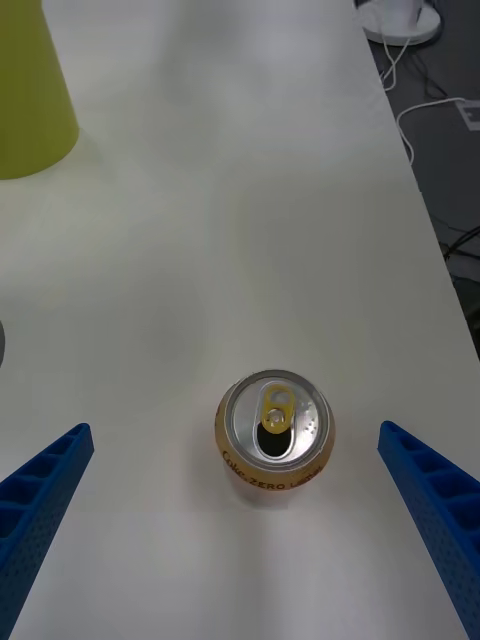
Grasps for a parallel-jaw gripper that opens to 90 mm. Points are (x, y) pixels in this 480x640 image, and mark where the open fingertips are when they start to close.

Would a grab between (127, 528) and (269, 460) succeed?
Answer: No

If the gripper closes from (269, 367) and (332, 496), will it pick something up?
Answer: Yes

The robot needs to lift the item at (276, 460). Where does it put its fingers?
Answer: [[200, 422], [350, 455]]

